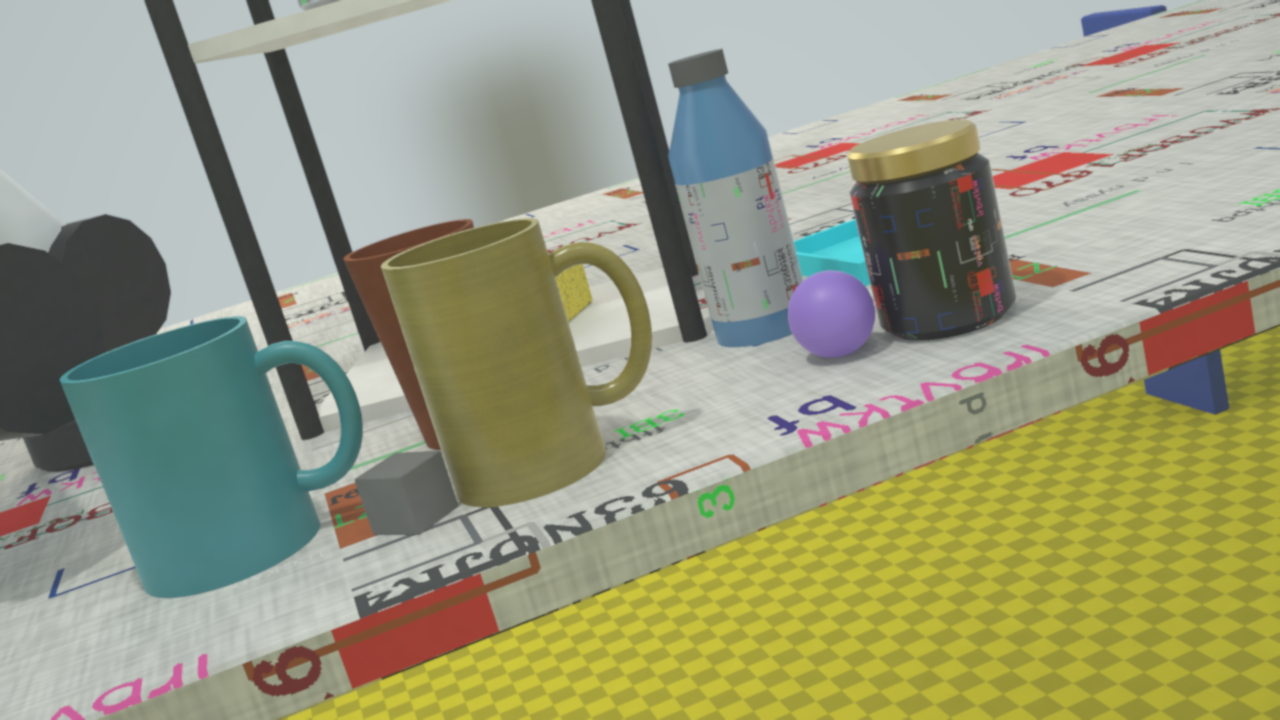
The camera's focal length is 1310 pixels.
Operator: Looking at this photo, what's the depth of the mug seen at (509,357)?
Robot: roughly 556mm
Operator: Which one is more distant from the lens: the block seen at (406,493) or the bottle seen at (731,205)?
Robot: the bottle
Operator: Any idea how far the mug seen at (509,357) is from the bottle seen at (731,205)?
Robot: roughly 185mm
